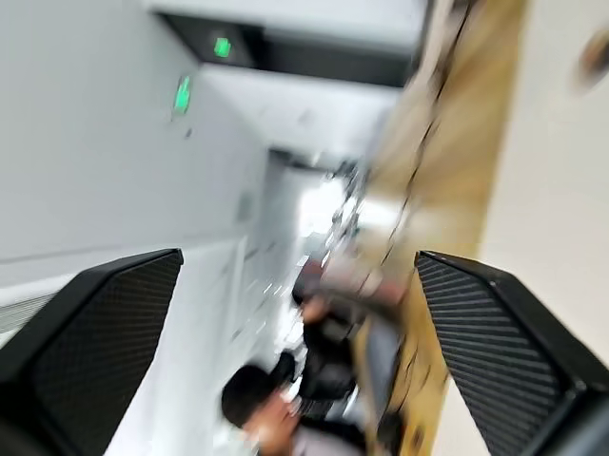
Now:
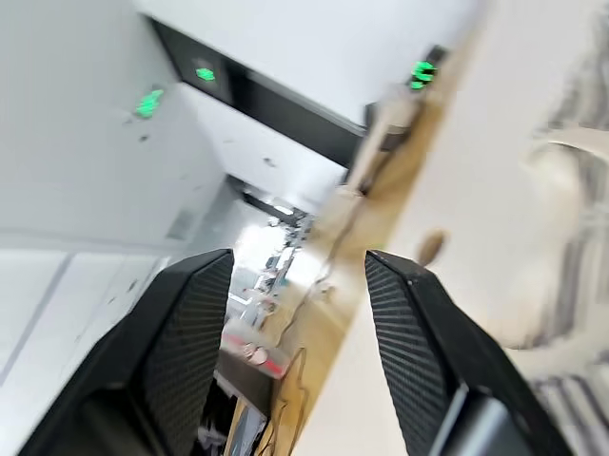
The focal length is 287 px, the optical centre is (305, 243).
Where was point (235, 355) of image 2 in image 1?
[343, 292]
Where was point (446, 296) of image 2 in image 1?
on the gripper
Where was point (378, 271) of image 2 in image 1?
on the gripper
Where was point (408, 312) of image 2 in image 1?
on the gripper
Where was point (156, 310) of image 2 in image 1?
on the gripper
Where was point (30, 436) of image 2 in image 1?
on the gripper
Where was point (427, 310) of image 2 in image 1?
on the gripper
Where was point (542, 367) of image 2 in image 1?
out of view
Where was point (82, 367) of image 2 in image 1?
on the gripper
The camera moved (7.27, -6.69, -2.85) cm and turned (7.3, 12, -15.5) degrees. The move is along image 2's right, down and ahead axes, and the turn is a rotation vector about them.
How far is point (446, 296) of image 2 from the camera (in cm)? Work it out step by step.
In image 1: it moves with the camera, so can't triangulate
Depth ≈ 6.8 cm
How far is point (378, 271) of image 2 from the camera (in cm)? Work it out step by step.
In image 1: it moves with the camera, so can't triangulate
Depth ≈ 8.9 cm
